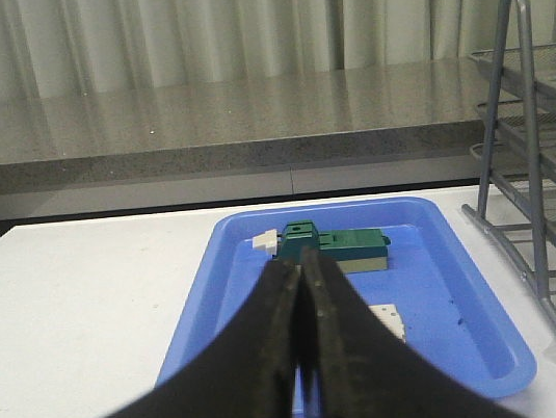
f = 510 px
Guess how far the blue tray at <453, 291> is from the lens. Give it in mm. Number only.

472

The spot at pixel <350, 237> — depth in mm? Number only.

545

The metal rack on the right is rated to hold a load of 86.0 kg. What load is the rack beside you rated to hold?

86.0 kg

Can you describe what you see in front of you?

A blue tray holding a dark green object and some whitish items sits on a white surface, with a metal rack to the right, a speckled ledge behind, and a dark, blurry gripper in the foreground.

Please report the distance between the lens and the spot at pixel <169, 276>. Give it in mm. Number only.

590

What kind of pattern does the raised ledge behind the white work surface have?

Fine stone-like speckles

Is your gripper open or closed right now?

Closed

